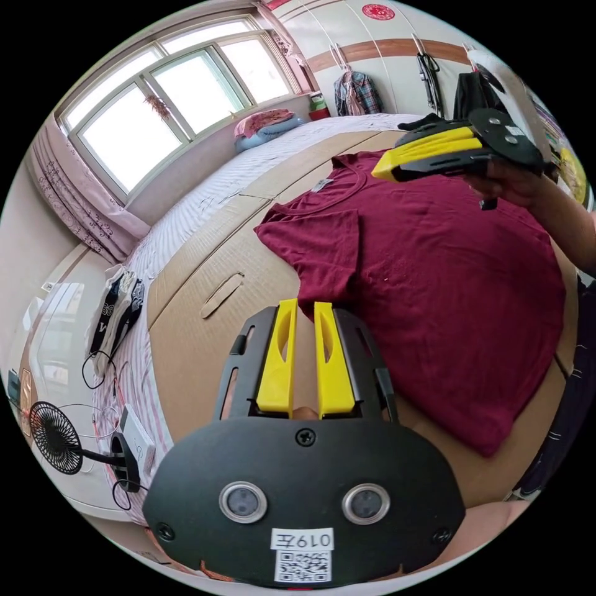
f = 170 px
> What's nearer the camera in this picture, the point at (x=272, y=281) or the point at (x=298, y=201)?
the point at (x=272, y=281)
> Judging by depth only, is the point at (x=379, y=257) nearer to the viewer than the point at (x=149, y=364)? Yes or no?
yes
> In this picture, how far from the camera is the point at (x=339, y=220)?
35 cm
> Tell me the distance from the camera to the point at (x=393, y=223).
30 cm
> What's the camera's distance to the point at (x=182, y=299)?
47 cm
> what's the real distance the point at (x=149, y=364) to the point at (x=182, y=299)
24 cm
